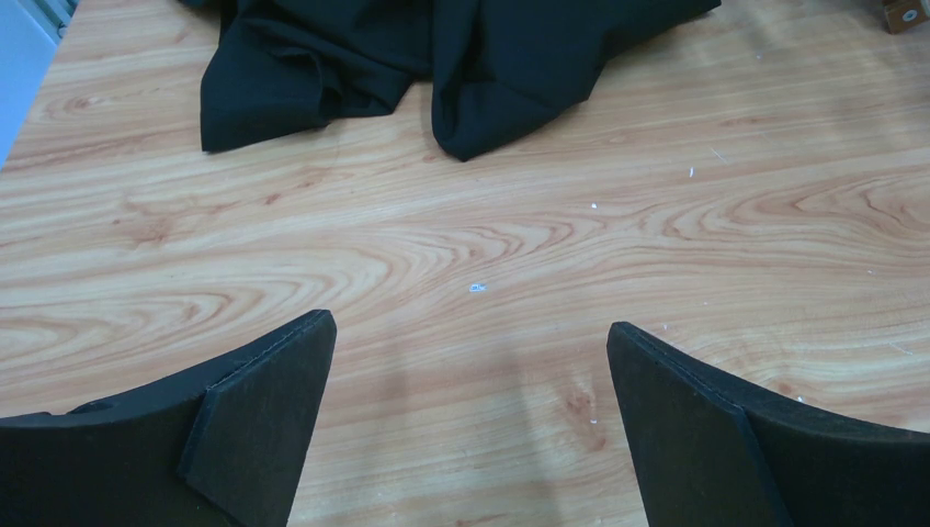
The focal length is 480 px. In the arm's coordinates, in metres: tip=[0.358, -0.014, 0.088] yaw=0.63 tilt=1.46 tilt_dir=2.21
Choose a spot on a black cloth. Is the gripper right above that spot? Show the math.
Black cloth: pixel (318, 60)
Going straight down, the gripper lands at: (483, 404)
Error right in the image: about -0.099 m
Error up in the image: about 0.191 m
Image right, in the arm's axes = (cos(yaw), sin(yaw)) = (cos(0.63), sin(0.63)) = (0.808, 0.589)
Image up, in the arm's axes = (-sin(yaw), cos(yaw)) = (-0.589, 0.808)
Move = error right * image right + error up * image up = -0.099 * (0.808, 0.589) + 0.191 * (-0.589, 0.808) = (-0.192, 0.096) m
New position = tip + move = (0.358, -0.014) + (-0.192, 0.096) = (0.166, 0.082) m
Distance to move = sqrt((-0.192)^2 + 0.096^2) = 0.215 m
Lined up (within 0.02 m)? 0.215 >= 0.02, so no
